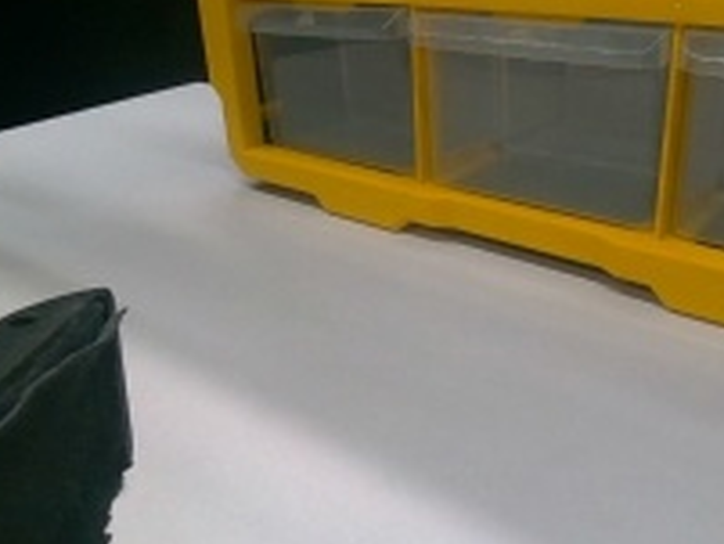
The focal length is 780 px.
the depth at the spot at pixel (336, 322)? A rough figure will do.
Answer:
~314 mm.
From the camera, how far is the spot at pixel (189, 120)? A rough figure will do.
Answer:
~602 mm.
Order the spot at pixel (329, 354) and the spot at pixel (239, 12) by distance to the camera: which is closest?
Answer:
The spot at pixel (329, 354).
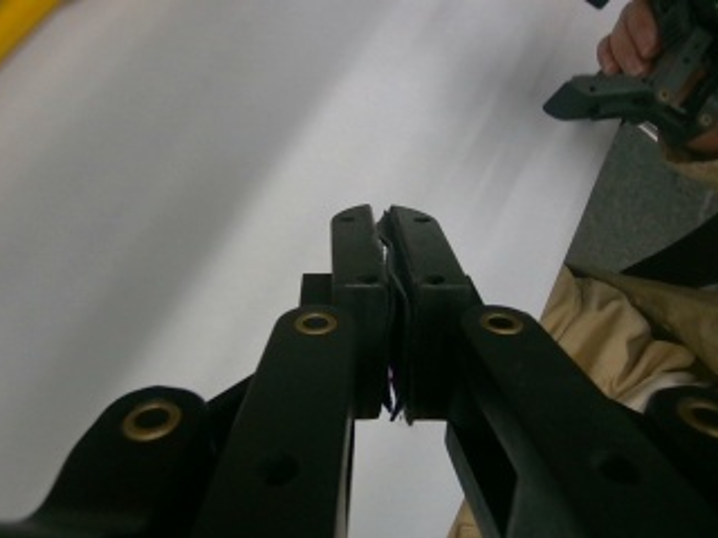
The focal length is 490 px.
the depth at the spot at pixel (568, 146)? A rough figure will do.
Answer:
~350 mm.
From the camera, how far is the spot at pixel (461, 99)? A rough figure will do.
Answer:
~330 mm.
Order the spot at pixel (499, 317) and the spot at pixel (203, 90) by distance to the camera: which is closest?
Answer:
The spot at pixel (499, 317).
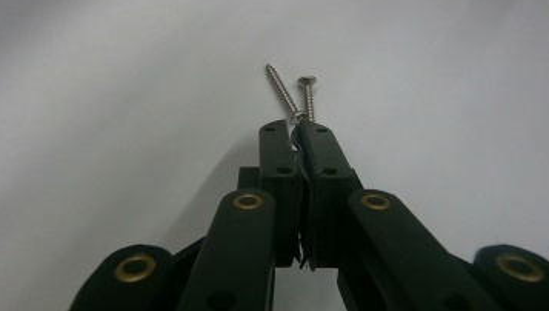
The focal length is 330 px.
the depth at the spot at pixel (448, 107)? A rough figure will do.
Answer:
~132 mm.
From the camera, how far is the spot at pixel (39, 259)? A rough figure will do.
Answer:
~88 mm.
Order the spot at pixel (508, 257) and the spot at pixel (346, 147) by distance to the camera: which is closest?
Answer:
The spot at pixel (508, 257).
